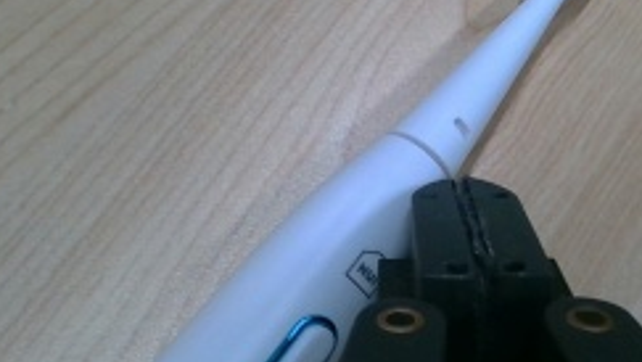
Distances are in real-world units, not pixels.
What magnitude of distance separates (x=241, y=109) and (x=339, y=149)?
0.88 inches

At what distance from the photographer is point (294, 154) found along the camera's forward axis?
123 mm

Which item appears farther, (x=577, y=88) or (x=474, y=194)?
(x=577, y=88)

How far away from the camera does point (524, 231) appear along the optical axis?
0.267 ft

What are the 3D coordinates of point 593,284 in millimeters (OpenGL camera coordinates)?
(58, -22, -115)

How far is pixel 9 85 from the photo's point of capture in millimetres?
126

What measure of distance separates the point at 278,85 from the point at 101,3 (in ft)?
0.140

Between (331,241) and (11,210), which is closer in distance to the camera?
(331,241)

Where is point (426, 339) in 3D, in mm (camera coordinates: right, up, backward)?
(13, -19, -66)

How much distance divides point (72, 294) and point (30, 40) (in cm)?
5.5

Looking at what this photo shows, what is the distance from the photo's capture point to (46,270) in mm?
113

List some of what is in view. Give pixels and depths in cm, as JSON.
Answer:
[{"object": "toothbrush", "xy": [368, 236], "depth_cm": 9.3}]

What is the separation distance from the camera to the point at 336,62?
131 millimetres

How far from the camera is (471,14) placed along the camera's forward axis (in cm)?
13.7

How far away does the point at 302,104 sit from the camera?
0.127 meters

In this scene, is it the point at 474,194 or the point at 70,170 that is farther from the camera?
the point at 70,170

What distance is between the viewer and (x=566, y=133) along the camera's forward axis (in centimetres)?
12.7

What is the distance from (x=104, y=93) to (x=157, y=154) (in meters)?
0.018
